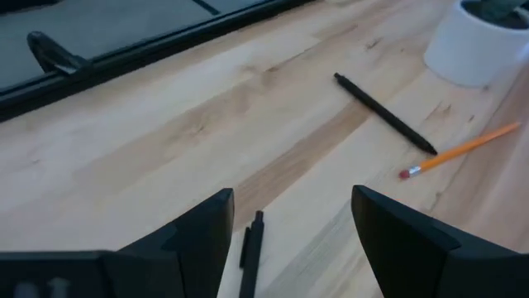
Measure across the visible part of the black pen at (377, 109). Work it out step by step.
True span ≈ 14.5 cm
Edges: (334, 75), (435, 154)
Span in pixels = √((435 − 334)² + (154 − 75)²) = 128 px
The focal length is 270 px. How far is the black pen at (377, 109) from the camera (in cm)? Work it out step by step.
Distance = focal length × true span ÷ span in pixels = 270 × 14.5 ÷ 128 = 30.6 cm
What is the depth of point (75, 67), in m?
0.269
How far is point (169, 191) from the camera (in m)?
0.224
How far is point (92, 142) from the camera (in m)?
0.247
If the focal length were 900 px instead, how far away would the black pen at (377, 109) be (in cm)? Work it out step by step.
Distance = focal length × true span ÷ span in pixels = 900 × 14.5 ÷ 128 = 102.0 cm
